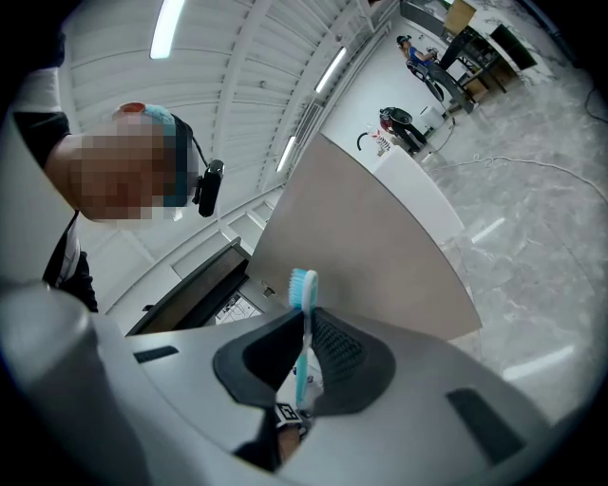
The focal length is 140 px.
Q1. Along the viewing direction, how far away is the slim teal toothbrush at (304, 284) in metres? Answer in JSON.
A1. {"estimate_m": 0.10}

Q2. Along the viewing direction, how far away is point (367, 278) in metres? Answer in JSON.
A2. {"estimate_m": 0.20}

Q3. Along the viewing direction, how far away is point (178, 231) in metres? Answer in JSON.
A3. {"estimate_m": 2.71}

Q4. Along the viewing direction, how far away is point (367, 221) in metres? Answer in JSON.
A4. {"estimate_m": 0.16}

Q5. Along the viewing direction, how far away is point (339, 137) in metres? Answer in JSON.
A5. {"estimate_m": 3.50}

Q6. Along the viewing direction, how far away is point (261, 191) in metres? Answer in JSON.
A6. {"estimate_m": 4.73}

